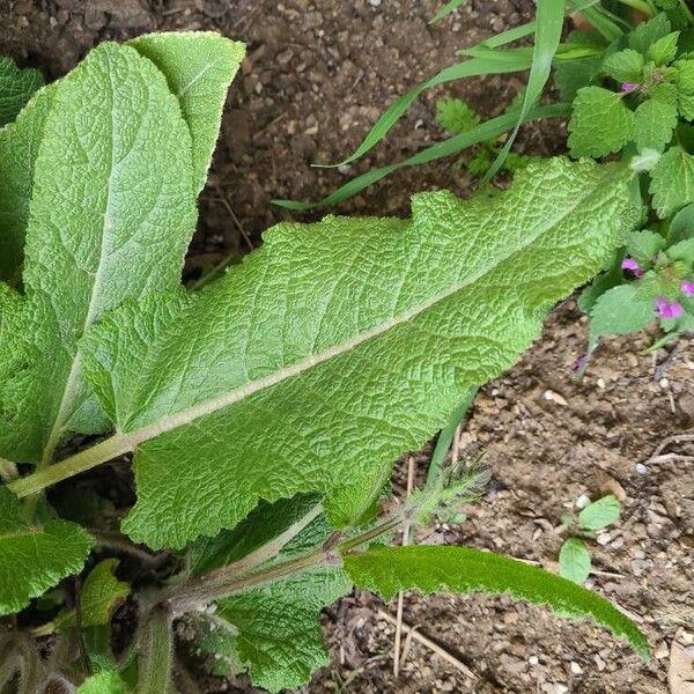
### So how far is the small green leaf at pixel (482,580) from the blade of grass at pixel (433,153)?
Approx. 22.2 centimeters

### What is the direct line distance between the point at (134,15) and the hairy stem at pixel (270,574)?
Approx. 27.8 centimeters

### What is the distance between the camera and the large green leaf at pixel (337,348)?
Approx. 52.3 centimeters

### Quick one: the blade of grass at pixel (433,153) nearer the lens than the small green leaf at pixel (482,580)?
No

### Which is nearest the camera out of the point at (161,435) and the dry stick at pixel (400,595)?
The point at (161,435)

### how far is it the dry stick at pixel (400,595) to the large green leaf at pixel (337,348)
Approx. 18.2 centimeters

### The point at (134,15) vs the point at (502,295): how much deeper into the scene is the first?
Approx. 17.8 centimeters

